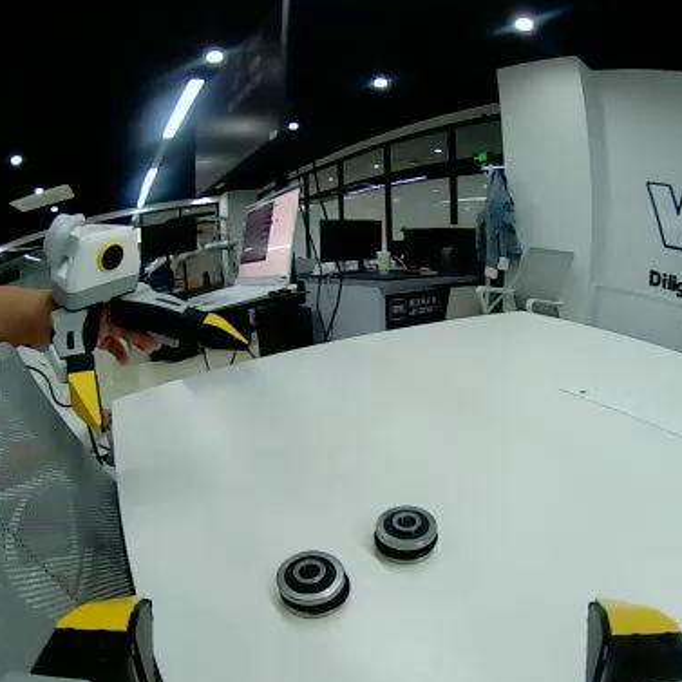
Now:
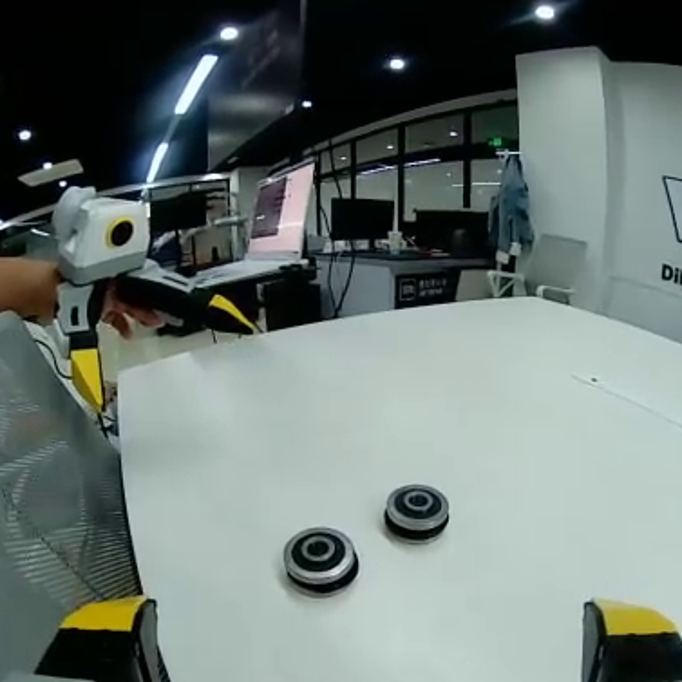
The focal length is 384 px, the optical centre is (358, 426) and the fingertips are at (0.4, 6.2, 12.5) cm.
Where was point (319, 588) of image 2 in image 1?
[312, 609]
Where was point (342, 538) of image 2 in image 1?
[333, 560]
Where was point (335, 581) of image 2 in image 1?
[327, 602]
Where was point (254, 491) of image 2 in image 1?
[247, 516]
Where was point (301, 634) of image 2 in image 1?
[296, 652]
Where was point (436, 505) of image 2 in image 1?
[425, 525]
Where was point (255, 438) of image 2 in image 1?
[248, 464]
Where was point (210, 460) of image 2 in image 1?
[203, 486]
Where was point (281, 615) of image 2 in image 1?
[275, 636]
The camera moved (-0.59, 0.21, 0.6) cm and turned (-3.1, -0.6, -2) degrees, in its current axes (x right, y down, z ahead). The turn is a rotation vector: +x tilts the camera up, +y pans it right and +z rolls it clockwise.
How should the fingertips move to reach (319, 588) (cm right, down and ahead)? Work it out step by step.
Match in image 1: (312, 609)
Lens distortion: too large to triangulate
Estimated depth ≈ 20.2 cm
Right of the camera ≈ -2.2 cm
Down from the camera ≈ 9.1 cm
From the fingertips = (right, down, depth) - fingertips = (-2.2, 9.1, 20.2) - (0.4, 6.2, 12.5) = (-2.6, 2.9, 7.7) cm
Between the fingers? no
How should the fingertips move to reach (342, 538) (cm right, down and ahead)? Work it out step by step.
Match in image 1: (333, 560)
Lens distortion: small
Corrected for the turn = (333, 560) rotated by (3.1, 0.6, 2) degrees = (333, 536)
Disparity in x = 333 - 342 = -9 px, too small to triangulate
Estimated depth ≈ 22.5 cm
Right of the camera ≈ -1.0 cm
Down from the camera ≈ 6.7 cm
From the fingertips = (right, down, depth) - fingertips = (-1.0, 6.7, 22.5) - (0.4, 6.2, 12.5) = (-1.4, 0.5, 10.0) cm
Between the fingers? no
